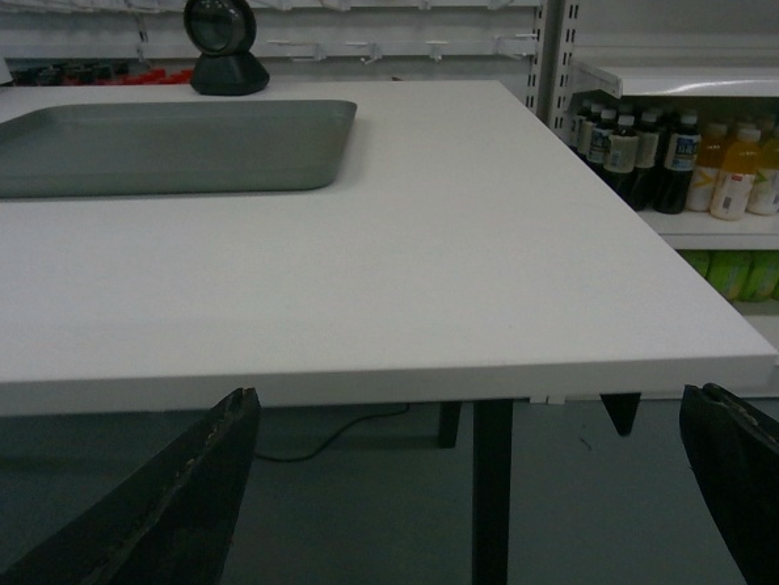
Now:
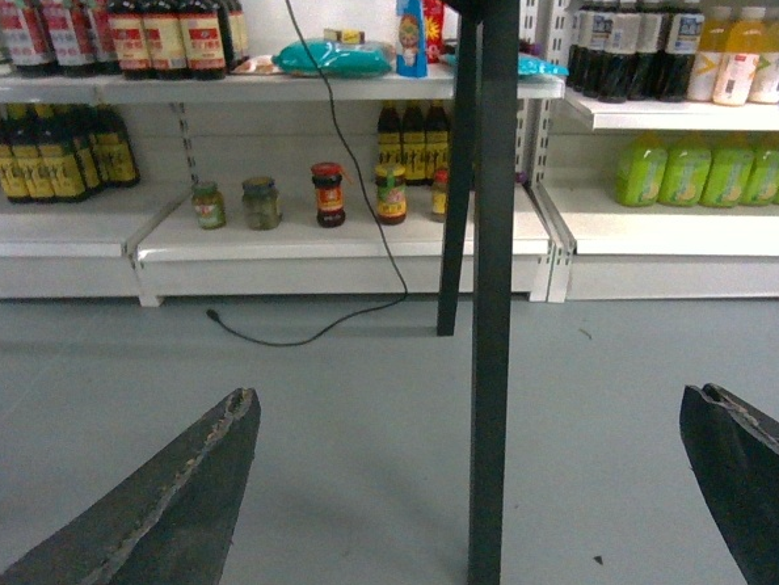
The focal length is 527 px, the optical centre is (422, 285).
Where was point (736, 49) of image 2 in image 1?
[732, 168]
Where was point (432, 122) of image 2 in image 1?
hidden
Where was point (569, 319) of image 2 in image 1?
[571, 426]
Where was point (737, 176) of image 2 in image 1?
[735, 276]
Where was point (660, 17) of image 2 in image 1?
[657, 136]
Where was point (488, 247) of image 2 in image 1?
[491, 477]
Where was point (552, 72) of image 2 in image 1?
hidden
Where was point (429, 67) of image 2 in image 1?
hidden
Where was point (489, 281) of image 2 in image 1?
[492, 506]
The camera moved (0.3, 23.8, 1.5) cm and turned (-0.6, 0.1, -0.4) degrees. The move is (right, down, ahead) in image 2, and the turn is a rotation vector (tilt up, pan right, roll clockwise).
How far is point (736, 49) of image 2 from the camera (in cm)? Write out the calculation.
Match in image 1: (732, 168)
Lens distortion: small
Corrected for the turn = (732, 168) rotated by (0.6, -0.1, 0.4) degrees = (732, 164)
Parallax in y = 164 - 49 = 115 px
Pixels from centre = 164 - 285 = -121 px
Depth = (focal length * move down - pixels from centre * move ahead) / parallax = (527 * 23.8 - (-121) * 1.5) / 115 = (12542.6 - (-181.5)) / 115 = 12724.1 / 115 = 110.6 cm
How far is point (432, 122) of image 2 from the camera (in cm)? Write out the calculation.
Match in image 1: hidden, so can't triangulate
Depth ≈ 137.9 cm
